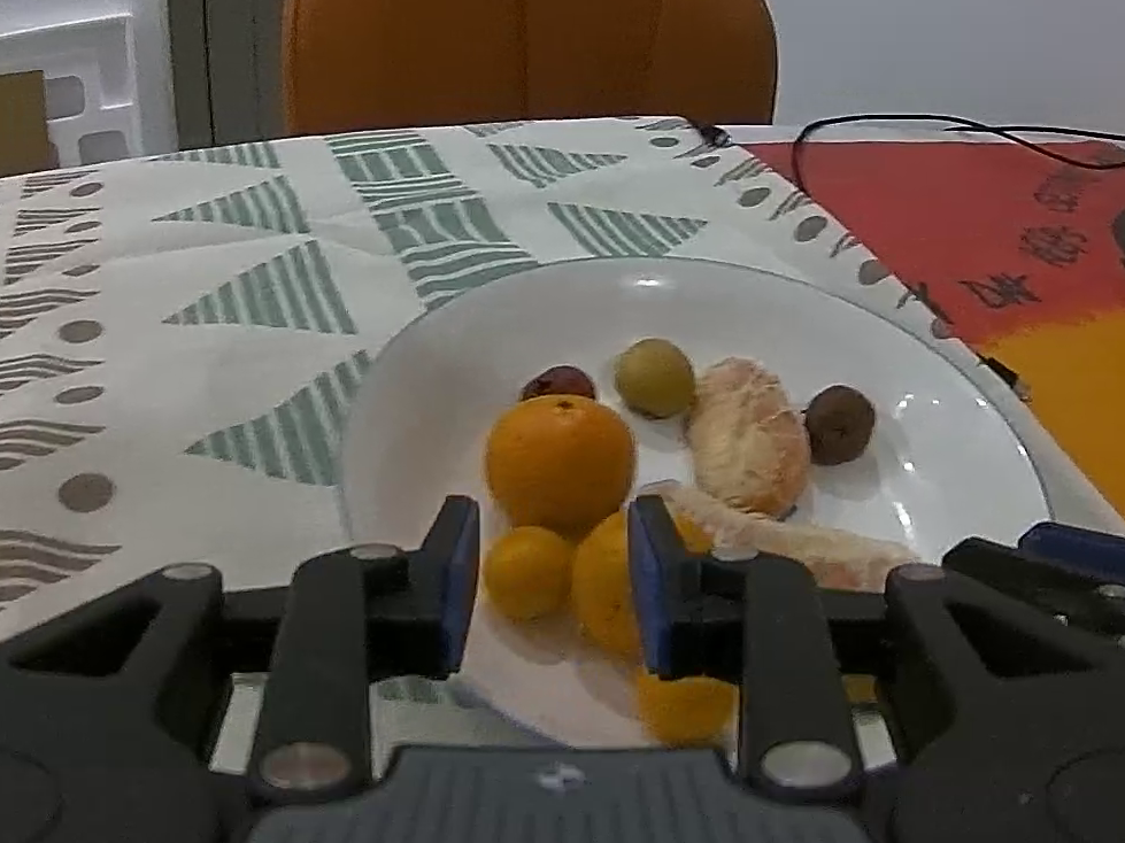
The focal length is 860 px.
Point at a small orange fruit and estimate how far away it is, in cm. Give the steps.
Pixel: (530, 564)
Endpoints: (527, 526), (527, 619)
Size in pixels = 619 − 526 = 93 px
Actual size ≈ 2.5 cm
Distance = focal length × actual size / size in pixels = 860 × 2.5 / 93 = 23.1 cm
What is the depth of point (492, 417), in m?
0.276
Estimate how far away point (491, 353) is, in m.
0.287
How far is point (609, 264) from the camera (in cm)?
31.5
